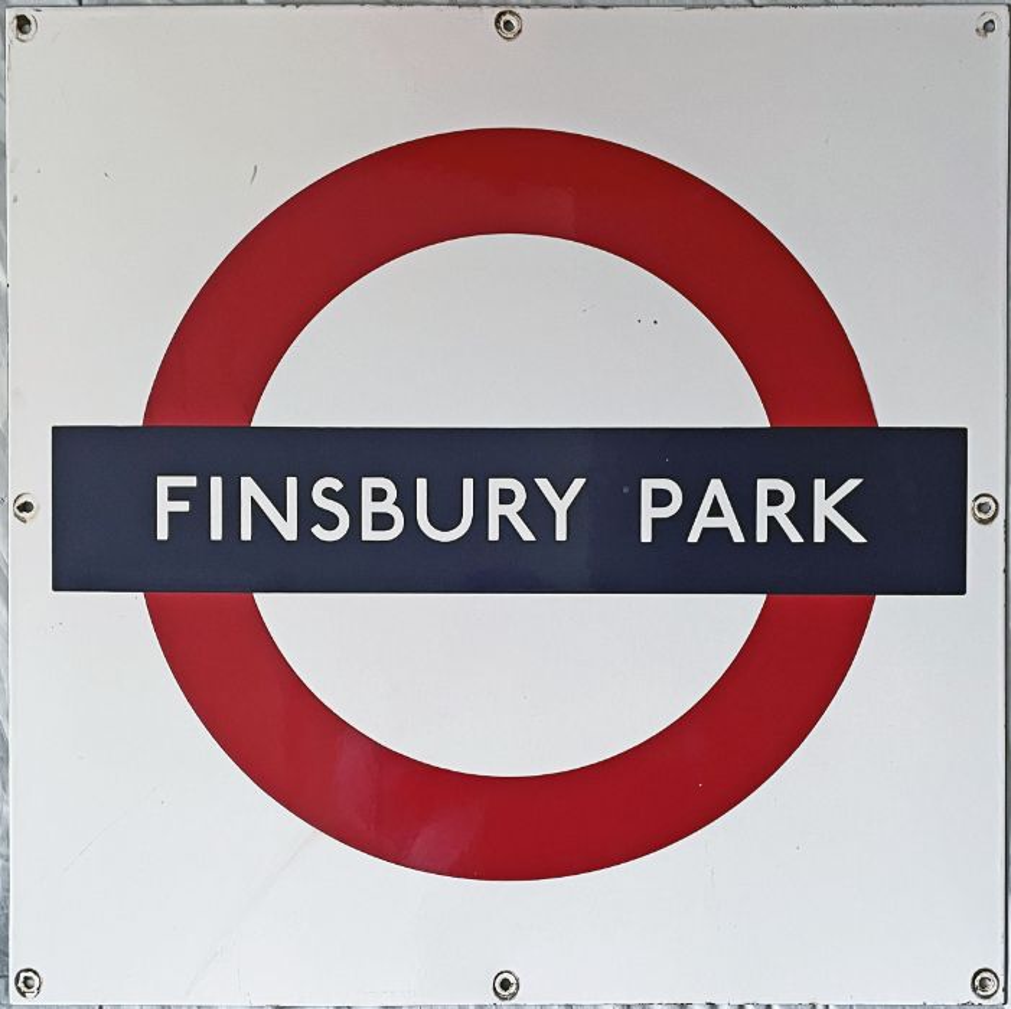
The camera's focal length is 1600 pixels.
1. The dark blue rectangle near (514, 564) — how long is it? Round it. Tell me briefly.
About 22in, I think.
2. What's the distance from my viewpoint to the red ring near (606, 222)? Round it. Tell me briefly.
Close to 38in.
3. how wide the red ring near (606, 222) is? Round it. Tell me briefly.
Best guess: 18in.
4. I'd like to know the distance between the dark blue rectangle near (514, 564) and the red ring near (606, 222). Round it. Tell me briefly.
Close to 8in.
